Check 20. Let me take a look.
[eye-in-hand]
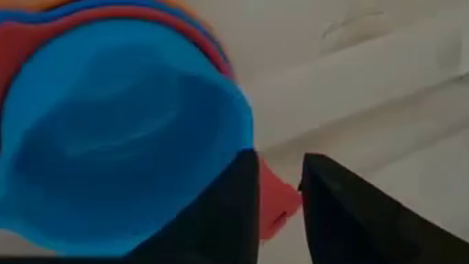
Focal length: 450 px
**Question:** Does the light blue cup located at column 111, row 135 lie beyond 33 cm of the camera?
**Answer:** no

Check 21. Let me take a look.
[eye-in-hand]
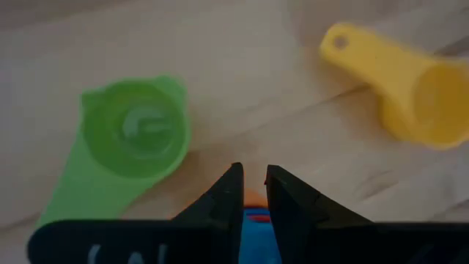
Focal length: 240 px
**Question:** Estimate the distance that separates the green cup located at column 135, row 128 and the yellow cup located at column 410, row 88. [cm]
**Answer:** approx. 19.1 cm

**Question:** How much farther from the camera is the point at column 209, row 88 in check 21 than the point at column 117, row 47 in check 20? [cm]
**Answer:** 4.1 cm

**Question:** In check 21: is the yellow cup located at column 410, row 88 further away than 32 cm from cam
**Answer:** no

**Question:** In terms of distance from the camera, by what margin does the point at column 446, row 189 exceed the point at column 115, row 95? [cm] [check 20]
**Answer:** approx. 19.1 cm

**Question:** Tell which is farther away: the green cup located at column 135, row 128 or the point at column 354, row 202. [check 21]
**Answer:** the point at column 354, row 202

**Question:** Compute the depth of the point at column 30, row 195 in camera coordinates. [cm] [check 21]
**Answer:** approx. 15.0 cm

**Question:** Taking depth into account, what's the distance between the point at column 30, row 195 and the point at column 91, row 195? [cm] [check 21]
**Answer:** approx. 5.1 cm

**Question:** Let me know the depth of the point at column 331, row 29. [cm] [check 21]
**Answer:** approx. 17.3 cm

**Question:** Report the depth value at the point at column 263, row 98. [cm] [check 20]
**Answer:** approx. 22.8 cm

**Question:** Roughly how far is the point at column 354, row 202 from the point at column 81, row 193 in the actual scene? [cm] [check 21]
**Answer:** approx. 20.3 cm

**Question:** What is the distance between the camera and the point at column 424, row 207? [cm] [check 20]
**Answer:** approx. 33.3 cm

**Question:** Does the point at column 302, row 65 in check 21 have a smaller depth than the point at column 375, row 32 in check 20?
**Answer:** yes

